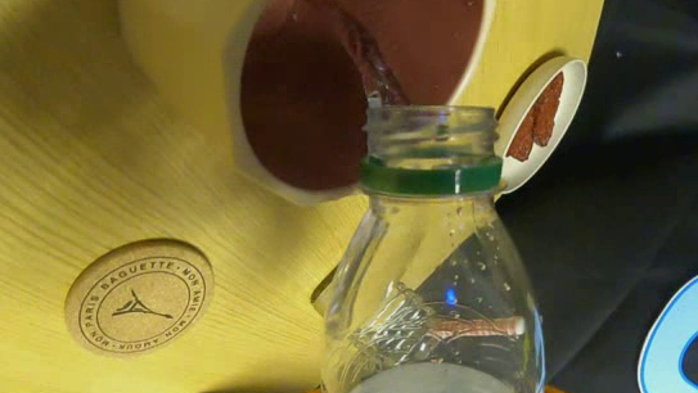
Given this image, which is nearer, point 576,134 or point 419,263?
point 419,263

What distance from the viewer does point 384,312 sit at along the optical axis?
8.9 cm

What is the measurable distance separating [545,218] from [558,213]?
2.2 centimetres

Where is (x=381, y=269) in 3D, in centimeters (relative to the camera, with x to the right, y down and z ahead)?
(0.7, 1.8, 9.1)

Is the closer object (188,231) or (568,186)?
(188,231)

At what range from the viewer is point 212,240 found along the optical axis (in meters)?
0.282

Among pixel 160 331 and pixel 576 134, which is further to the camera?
pixel 576 134

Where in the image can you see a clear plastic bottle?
(432, 351)

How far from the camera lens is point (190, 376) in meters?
0.335

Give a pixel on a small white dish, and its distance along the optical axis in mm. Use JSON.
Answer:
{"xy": [544, 117], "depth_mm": 461}

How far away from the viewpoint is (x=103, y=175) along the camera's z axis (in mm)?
198

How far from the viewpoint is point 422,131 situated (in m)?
0.084

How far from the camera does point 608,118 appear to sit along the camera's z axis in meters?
0.623

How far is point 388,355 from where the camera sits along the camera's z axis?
0.288 feet

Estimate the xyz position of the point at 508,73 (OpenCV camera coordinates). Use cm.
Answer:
(15.2, -14.2, 37.9)

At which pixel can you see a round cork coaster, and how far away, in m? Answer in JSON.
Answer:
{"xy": [138, 296], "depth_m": 0.251}

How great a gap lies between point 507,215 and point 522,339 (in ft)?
1.773

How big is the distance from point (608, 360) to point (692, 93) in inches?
23.47

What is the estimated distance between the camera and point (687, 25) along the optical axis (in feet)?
1.878

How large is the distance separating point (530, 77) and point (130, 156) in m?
0.380
